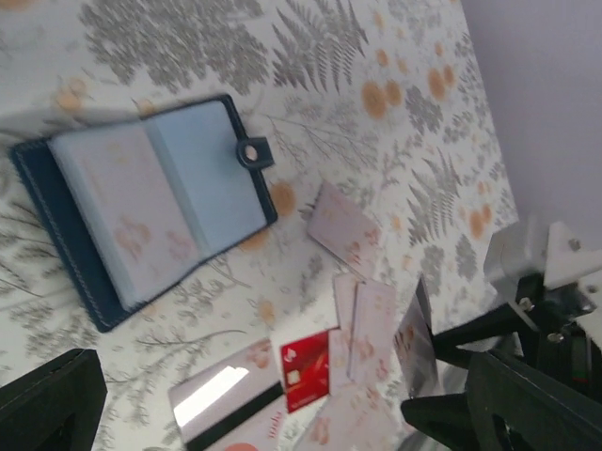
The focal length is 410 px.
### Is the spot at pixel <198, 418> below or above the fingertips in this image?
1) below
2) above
1

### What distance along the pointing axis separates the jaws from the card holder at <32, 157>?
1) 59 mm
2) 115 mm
2

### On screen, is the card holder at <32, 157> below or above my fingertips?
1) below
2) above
2

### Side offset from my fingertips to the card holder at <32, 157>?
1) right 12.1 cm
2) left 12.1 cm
2

